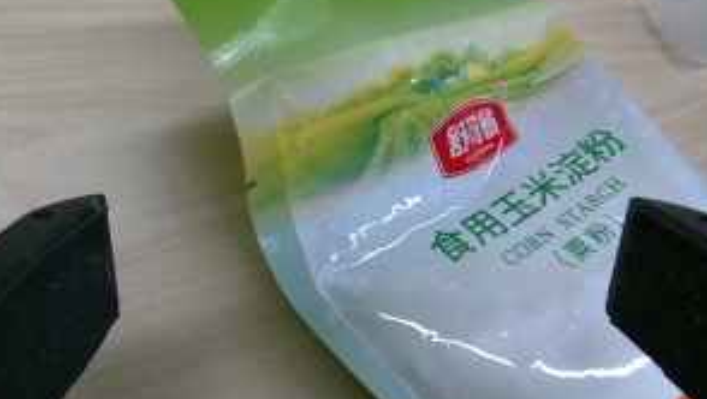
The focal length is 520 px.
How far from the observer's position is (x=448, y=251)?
138mm

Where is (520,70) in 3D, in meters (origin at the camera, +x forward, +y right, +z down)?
(0.163, 0.051, -0.039)

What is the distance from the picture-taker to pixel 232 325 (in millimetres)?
132

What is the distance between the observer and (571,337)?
13.2 centimetres

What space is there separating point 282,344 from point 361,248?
0.03 metres

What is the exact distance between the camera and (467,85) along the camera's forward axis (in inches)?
6.02

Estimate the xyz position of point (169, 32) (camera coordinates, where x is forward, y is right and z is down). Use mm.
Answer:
(156, -56, -51)

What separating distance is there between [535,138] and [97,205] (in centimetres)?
12.4

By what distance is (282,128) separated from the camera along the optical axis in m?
0.13

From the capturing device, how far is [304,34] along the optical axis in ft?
0.44

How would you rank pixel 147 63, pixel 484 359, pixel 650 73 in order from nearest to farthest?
pixel 484 359
pixel 147 63
pixel 650 73

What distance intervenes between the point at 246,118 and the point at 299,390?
0.07 metres

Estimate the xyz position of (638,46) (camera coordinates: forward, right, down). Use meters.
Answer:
(0.249, 0.131, -0.070)

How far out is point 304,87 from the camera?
0.436 feet

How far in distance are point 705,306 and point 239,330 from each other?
0.325ft

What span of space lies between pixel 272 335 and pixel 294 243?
1.13 inches

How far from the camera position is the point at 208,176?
14.4 centimetres

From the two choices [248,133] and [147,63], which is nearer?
[248,133]

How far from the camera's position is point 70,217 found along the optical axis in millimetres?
76

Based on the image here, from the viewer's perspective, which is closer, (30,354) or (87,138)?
(30,354)

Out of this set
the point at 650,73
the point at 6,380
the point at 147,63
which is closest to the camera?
the point at 6,380

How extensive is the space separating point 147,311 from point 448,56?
0.11 meters

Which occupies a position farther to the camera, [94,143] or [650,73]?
[650,73]
